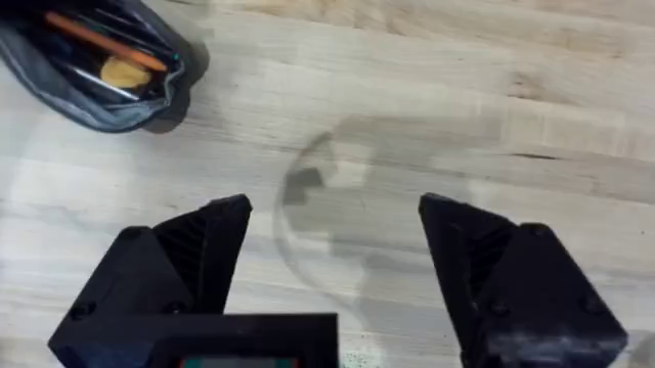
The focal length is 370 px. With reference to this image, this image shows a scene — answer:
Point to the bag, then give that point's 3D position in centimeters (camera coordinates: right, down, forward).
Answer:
[97,71], at (-22.4, -10.3, 35.7)

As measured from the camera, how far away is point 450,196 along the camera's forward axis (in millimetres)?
402

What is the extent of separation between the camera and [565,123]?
0.40 meters

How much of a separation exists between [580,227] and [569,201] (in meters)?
0.03

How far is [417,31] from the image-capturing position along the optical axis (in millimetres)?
386

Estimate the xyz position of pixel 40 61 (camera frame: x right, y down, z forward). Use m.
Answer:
(-0.251, -0.101, 0.321)

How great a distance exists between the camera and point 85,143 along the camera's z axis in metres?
0.39

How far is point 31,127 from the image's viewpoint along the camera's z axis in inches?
15.43

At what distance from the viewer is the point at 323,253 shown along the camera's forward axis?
0.41 m

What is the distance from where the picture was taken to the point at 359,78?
39.0 centimetres

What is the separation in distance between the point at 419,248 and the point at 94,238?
0.35m

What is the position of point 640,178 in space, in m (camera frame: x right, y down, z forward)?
(0.331, 0.000, 0.401)

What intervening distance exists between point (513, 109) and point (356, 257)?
0.23m

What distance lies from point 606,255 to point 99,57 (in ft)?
1.84

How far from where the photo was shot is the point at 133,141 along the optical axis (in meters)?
0.39
